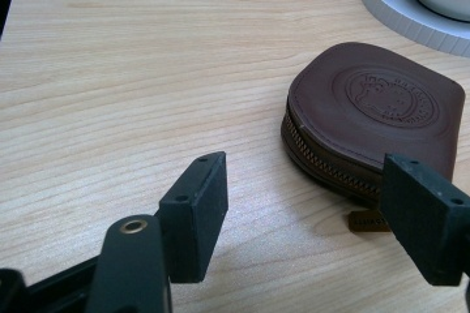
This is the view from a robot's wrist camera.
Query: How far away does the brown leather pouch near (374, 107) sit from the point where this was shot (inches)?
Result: Around 5.4 inches.
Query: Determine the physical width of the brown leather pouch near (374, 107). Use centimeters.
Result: Around 8.3 centimeters.
